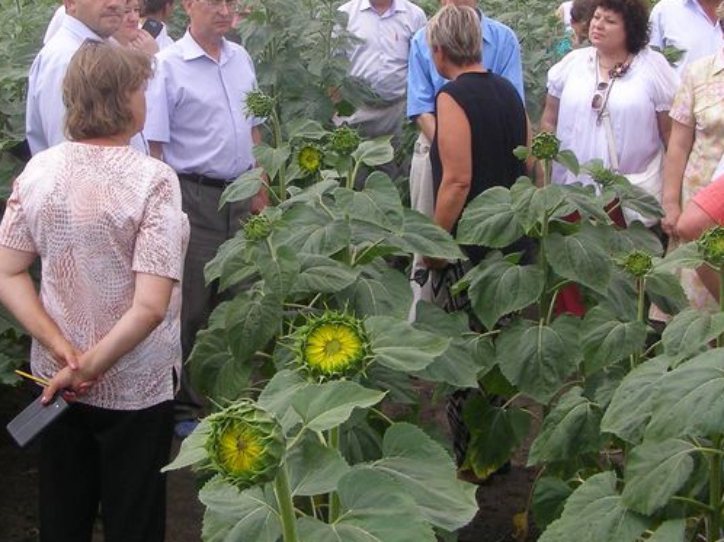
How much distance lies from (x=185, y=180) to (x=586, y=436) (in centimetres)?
242

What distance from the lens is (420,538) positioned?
58.3 inches

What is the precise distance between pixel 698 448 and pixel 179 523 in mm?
2282

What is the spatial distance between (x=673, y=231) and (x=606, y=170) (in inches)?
36.4

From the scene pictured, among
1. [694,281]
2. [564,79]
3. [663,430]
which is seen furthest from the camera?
[564,79]

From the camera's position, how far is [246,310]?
287cm

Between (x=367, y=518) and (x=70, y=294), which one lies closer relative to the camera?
(x=367, y=518)

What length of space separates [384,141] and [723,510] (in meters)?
1.32

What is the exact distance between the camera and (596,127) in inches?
189

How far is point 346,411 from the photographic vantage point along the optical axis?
1471mm

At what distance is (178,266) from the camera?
2.83 metres

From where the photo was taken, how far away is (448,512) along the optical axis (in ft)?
5.59

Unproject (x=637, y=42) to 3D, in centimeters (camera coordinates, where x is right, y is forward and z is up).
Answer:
(115, 480, 95)

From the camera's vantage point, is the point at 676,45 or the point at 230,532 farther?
the point at 676,45

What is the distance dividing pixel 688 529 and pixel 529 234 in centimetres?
88

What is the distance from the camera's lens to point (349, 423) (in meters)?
2.57

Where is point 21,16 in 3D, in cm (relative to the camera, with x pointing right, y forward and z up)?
(-209, 690, 156)

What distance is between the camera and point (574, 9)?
599cm

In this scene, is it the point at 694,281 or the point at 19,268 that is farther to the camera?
the point at 694,281

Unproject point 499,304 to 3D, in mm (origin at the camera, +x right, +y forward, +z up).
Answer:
(379, 3193, -91)

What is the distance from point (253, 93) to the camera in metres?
4.31

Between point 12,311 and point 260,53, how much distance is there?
357 cm

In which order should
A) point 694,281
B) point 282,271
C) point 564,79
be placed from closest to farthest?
point 282,271 < point 694,281 < point 564,79
